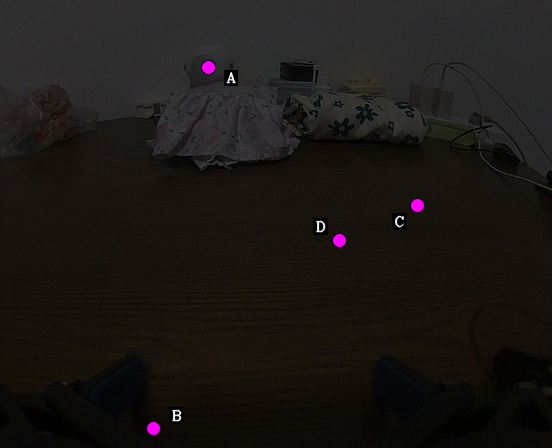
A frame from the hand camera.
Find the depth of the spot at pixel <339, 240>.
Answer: 9.9 inches
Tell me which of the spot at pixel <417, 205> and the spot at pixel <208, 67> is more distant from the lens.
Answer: the spot at pixel <208, 67>
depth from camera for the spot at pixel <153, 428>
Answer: 4.7 inches
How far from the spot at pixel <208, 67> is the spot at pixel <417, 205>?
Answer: 16.6 inches
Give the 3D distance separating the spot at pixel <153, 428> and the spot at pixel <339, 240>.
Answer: 7.0 inches
